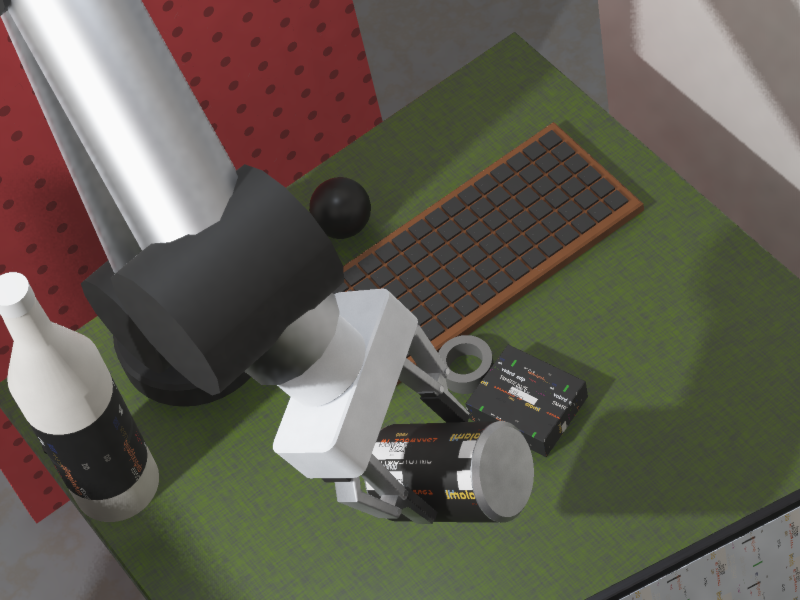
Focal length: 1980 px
- dist the bottle at pixel 75,409 to the box at pixel 528,398 (feet): 1.3
- depth of the box at pixel 528,398 (feet): 5.5
- range to the keyboard at pixel 496,236 (feet): 5.9
- the can at pixel 460,468 distance from lens (feet): 4.7
- the surface at 349,284 distance to camera (feet): 5.9
- the surface at 45,299 depth from viewpoint (feet): 7.7
- distance camera to the bottle at pixel 75,409 (feet): 5.1
- greater camera distance (the surface at 28,299, the surface at 161,467): surface at 161,467
